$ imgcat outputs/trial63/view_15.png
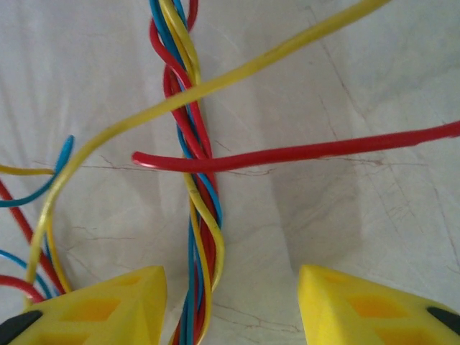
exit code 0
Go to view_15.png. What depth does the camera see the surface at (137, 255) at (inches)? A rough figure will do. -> ~4 in
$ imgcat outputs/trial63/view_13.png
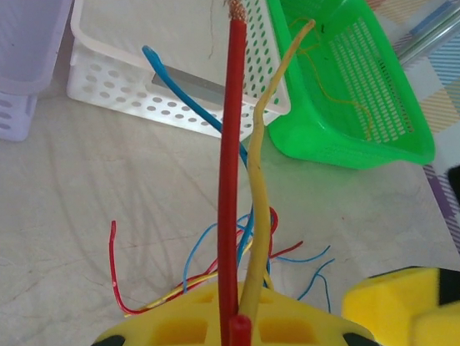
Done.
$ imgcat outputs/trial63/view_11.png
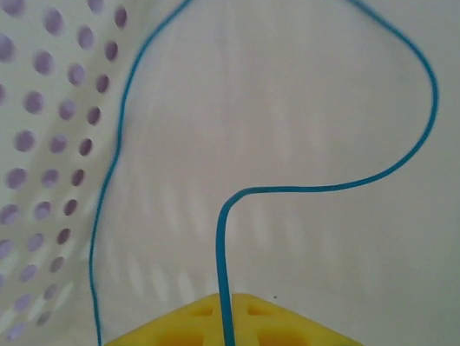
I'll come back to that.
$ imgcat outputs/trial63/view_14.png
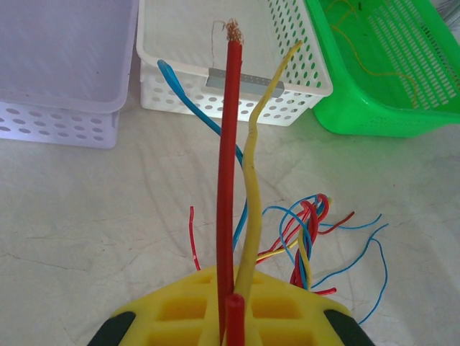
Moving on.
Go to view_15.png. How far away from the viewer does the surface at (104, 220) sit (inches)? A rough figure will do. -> ~4 in
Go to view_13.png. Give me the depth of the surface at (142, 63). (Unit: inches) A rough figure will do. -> ~10 in
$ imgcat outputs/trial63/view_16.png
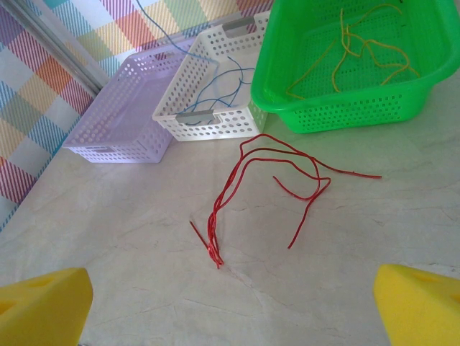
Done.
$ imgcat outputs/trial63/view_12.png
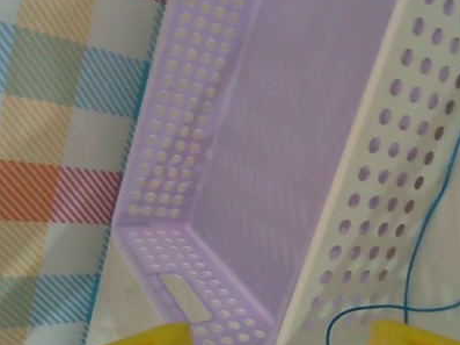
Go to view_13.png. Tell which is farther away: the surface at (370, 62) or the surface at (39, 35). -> the surface at (370, 62)
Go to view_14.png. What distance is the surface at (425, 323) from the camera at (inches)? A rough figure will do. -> ~12 in
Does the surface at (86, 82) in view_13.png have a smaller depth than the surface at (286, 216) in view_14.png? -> yes
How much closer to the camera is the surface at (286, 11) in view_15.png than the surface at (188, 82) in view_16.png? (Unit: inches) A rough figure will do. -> 21 in
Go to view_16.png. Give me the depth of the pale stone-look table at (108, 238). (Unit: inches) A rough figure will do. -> ~21 in
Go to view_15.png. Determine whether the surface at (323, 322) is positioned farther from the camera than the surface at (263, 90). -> no
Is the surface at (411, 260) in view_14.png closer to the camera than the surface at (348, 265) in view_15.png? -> no
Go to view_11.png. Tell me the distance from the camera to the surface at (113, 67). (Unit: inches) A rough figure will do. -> ~6 in
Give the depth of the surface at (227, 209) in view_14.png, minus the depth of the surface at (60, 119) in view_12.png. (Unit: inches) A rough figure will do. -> -23 in
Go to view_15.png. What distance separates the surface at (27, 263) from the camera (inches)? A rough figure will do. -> ~5 in
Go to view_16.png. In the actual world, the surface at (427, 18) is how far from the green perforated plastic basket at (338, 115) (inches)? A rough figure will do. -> ~8 in
